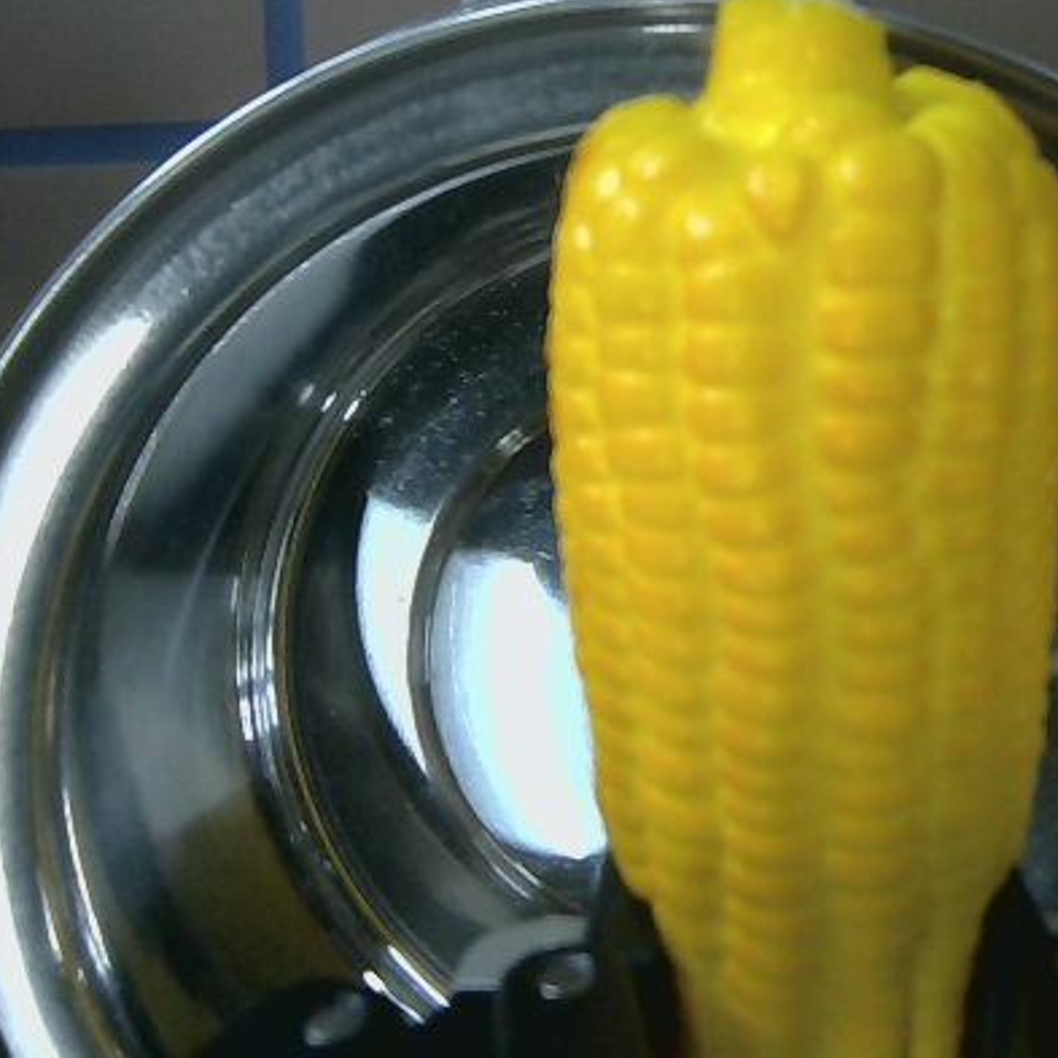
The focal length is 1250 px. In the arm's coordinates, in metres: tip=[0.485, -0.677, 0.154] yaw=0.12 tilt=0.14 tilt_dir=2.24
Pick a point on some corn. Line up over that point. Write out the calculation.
Corn: at (814, 292)
Spot straight below the gripper: (795, 865)
Gap right in the image ~ 0.003 m
Gap up in the image ~ 0.068 m
Image right, in the arm's axes = (cos(yaw), sin(yaw)) = (cos(0.12), sin(0.12)) = (0.993, 0.120)
Image up, in the arm's axes = (-sin(yaw), cos(yaw)) = (-0.120, 0.993)
Move = gap right * image right + gap up * image up = 0.003 * (0.993, 0.120) + 0.068 * (-0.120, 0.993) = (-0.005, 0.068) m
New position = tip + move = (0.485, -0.677) + (-0.005, 0.068) = (0.480, -0.609) m
Distance to move = sqrt((-0.005)**2 + 0.068**2) = 0.068 m
Lined up already (within 0.02 m)? 0.068 >= 0.02, so no
